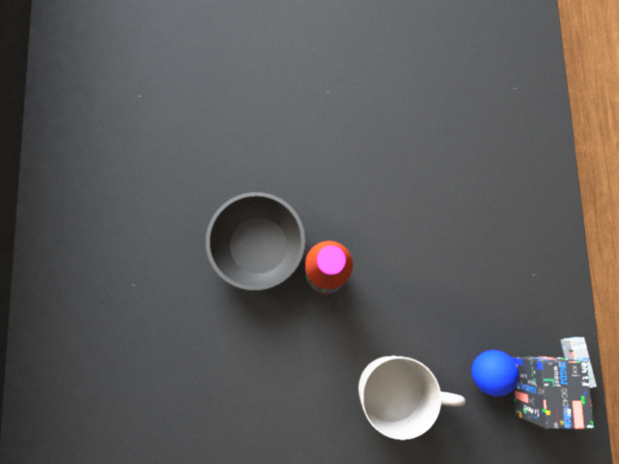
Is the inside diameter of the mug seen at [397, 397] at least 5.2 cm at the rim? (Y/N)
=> Y
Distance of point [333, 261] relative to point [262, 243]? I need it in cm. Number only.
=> 17.8
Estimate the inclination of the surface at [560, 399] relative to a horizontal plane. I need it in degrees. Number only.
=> 0
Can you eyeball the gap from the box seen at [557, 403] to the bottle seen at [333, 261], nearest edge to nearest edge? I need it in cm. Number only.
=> 24.5
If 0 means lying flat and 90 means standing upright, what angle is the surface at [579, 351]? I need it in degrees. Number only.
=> 0
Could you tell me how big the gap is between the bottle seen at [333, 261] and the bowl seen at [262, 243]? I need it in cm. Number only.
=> 0.8
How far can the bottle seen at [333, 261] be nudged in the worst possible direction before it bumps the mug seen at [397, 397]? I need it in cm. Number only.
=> 10.2
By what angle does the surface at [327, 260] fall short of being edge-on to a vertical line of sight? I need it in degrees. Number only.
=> 90
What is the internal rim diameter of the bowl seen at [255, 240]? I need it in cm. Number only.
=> 11.8
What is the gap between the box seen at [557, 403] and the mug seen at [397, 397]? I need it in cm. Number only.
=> 7.9
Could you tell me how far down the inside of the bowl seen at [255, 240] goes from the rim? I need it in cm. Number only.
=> 4.5
